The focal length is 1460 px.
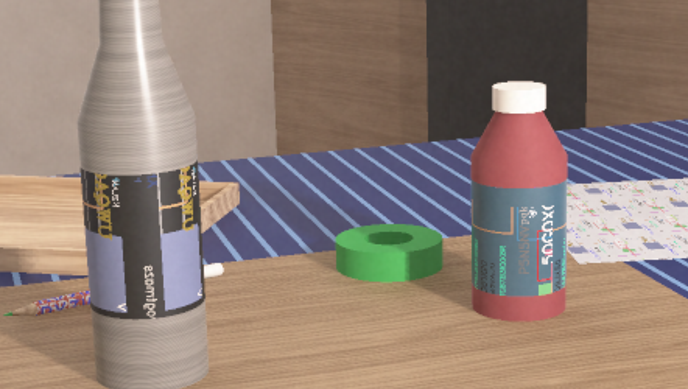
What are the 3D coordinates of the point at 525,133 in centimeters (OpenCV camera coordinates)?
(10.2, -3.4, 82.0)

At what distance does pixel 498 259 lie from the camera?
83.2 cm

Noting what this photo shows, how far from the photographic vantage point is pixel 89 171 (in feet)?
2.385

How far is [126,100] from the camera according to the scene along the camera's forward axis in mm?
713

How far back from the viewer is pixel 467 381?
0.749 metres

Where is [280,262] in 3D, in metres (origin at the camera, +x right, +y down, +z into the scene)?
(-0.042, 0.045, 0.966)

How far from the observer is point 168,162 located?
72.2 cm

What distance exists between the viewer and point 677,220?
1.039 meters

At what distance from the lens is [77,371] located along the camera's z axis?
0.779 m

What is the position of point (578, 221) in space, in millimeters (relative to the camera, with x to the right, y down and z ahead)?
(167, 19, 1042)

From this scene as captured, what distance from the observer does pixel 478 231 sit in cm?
84.0

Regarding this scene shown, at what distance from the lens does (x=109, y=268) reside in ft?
2.404
